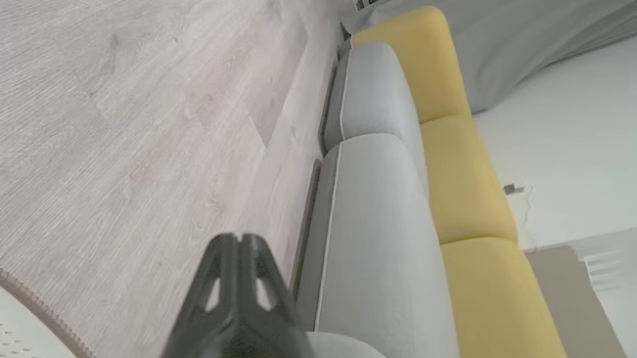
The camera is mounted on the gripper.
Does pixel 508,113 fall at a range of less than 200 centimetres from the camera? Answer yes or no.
no
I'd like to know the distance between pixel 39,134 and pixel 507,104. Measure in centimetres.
361.5 centimetres
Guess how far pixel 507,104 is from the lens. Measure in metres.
3.743 metres
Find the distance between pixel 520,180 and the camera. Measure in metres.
2.921 metres
